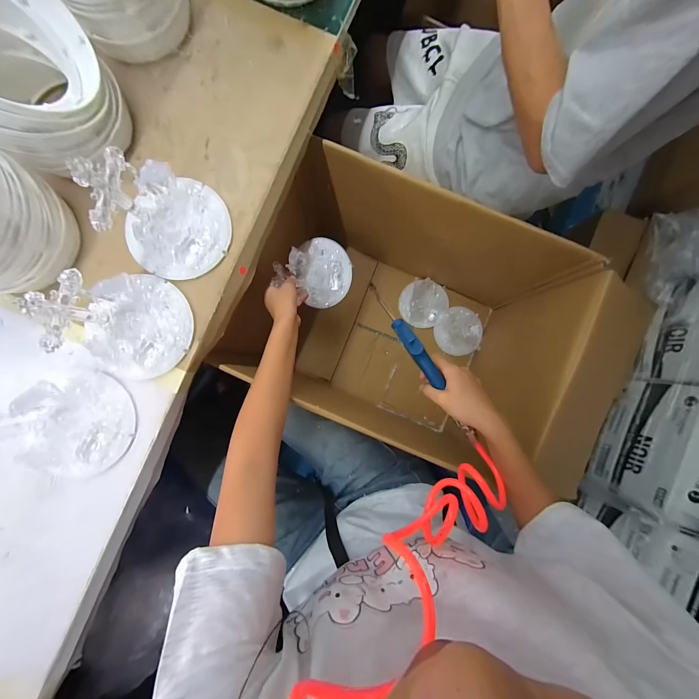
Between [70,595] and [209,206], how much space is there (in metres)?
0.518

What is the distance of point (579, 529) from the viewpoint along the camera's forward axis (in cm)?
34.4

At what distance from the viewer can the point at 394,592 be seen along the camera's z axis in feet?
1.019

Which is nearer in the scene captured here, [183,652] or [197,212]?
[183,652]

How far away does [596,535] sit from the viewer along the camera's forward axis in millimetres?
331

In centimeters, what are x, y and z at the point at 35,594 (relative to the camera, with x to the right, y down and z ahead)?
(-39.2, 30.6, 38.0)

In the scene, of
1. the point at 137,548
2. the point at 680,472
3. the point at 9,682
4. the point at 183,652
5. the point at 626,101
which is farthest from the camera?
the point at 680,472

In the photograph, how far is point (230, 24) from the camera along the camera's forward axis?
1.348ft

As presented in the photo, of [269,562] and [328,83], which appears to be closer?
[269,562]

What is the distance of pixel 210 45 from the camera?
1.343 ft

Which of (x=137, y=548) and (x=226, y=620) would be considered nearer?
(x=226, y=620)

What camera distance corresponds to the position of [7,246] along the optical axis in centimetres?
30.8

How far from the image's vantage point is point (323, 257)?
582mm

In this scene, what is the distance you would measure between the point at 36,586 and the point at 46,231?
43.7 centimetres

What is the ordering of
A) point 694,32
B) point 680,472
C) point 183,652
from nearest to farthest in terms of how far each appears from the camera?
1. point 183,652
2. point 694,32
3. point 680,472

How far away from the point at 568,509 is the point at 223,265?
0.526 m

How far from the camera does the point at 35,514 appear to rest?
38.6 cm

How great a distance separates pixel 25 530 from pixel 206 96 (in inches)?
23.98

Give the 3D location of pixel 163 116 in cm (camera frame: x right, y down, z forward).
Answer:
(-24.9, -31.1, 40.8)

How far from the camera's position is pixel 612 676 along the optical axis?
19.1 cm

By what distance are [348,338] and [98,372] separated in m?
0.540

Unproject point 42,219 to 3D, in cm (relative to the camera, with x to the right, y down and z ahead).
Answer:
(-34.0, -14.4, 33.8)

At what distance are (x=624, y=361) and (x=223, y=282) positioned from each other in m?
1.292
